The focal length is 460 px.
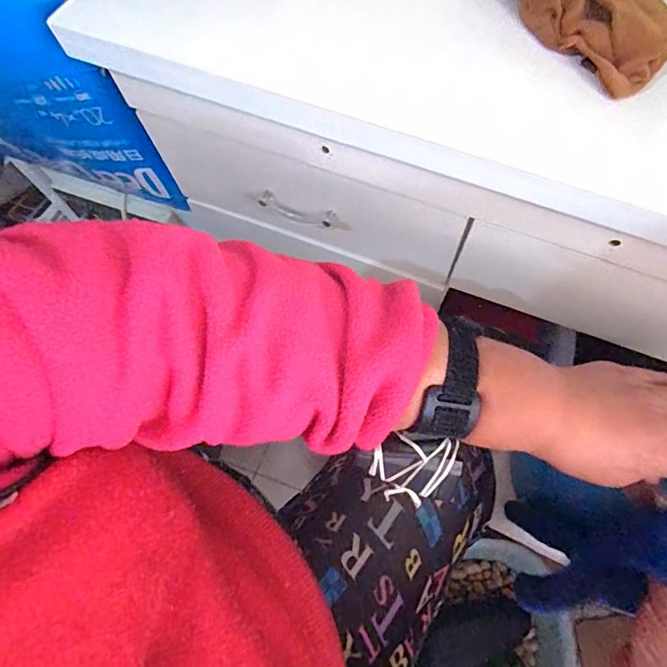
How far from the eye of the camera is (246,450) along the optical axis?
2.893 ft

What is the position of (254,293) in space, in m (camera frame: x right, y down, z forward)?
(-0.039, -0.021, 0.234)

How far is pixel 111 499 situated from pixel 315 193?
10.88 inches

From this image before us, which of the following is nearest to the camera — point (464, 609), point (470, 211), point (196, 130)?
point (470, 211)

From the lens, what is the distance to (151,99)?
361mm

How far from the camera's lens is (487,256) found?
0.386m

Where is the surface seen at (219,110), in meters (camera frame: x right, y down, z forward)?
(-0.084, -0.166, 0.334)

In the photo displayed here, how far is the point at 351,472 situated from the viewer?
0.433 metres

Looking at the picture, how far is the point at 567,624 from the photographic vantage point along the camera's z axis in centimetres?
76.8

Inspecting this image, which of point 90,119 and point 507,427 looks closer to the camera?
point 507,427

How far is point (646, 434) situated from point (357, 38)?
0.416m

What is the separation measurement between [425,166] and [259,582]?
0.909ft

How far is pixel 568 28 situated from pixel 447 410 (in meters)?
0.276

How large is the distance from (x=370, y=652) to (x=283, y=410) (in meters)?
0.250

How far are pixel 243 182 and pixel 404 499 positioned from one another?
31.7cm

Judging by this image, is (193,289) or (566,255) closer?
(193,289)

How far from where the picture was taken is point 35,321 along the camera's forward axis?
193 millimetres

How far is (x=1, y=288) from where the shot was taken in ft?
0.622

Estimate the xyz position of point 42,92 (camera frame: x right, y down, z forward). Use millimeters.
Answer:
(-257, -216, 417)

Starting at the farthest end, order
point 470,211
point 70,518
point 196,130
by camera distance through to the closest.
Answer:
point 196,130 → point 470,211 → point 70,518

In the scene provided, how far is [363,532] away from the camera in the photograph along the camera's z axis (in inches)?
15.69

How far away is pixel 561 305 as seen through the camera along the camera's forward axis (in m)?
0.412

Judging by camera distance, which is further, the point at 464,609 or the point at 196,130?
the point at 464,609
